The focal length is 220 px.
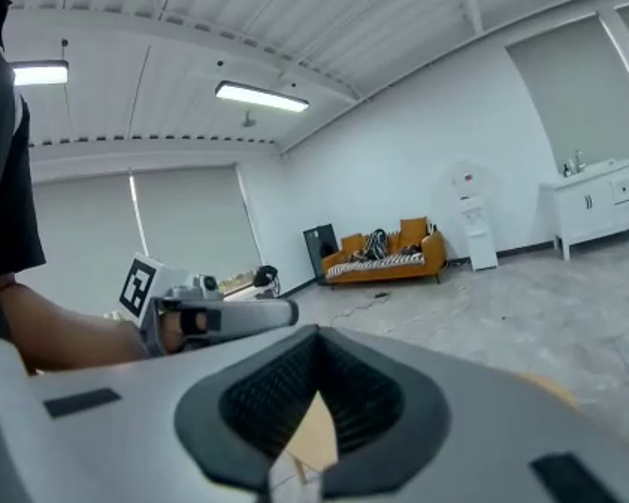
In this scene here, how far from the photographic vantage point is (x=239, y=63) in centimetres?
178.4

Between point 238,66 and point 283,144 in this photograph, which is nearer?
point 238,66

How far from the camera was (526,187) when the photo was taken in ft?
6.620

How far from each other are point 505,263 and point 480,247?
0.399 metres

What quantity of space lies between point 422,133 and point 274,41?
7.332 ft

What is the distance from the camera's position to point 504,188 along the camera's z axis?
2206 mm

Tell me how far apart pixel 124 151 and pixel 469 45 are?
16.083 ft

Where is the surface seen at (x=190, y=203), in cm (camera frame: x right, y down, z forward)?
(-198.0, -71.7, 327.0)

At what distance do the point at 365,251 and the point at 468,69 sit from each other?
9.602ft

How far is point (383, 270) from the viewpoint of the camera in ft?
9.687

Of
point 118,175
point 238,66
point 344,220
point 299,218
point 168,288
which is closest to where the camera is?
point 168,288

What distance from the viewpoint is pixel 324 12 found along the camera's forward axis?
136.9cm

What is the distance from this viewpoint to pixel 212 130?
119.58 inches

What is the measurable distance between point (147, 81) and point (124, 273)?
2.385 meters

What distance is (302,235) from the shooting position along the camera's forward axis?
4616 millimetres

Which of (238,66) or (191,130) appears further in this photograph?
(191,130)

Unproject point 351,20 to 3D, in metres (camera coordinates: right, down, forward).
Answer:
(0.363, -2.264, 1.506)

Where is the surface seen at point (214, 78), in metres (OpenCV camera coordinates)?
(-1.116, -1.843, 1.888)

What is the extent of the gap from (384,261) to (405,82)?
8.585 feet

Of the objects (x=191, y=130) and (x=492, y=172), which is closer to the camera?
(x=492, y=172)

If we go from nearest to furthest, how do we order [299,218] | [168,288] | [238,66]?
[168,288] < [238,66] < [299,218]

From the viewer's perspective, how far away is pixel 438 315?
6.209 ft

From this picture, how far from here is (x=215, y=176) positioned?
3.600 meters
